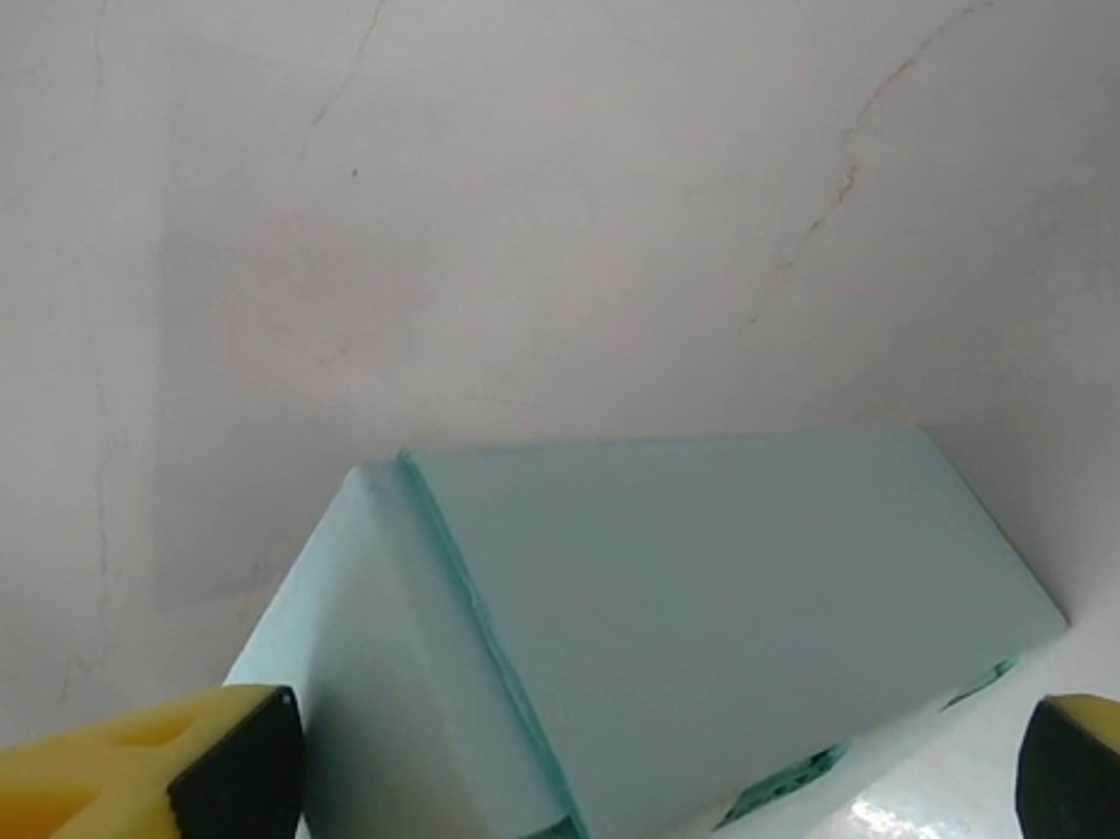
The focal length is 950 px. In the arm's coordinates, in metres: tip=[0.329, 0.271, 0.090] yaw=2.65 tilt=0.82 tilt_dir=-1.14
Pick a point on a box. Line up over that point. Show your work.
Box: at (707, 615)
Going straight down, the gripper lands at: (667, 736)
Offset right in the picture ≈ 0.002 m
Offset up in the picture ≈ 0.011 m
Picture right, in the arm's axes = (cos(yaw), sin(yaw)) = (cos(2.65), sin(2.65)) = (-0.882, 0.472)
Picture up, in the arm's axes = (-sin(yaw), cos(yaw)) = (-0.472, -0.882)
Move = offset right × picture right + offset up × picture up = 0.002 × (-0.882, 0.472) + 0.011 × (-0.472, -0.882) = (-0.007, -0.009) m
Goal = tip + move = (0.329, 0.271) + (-0.007, -0.009) = (0.322, 0.262) m
Distance to move = √((-0.007)² + (-0.009)²) = 0.011 m
Lined up to begin with (within 0.02 m)? 0.011 < 0.02, so yes
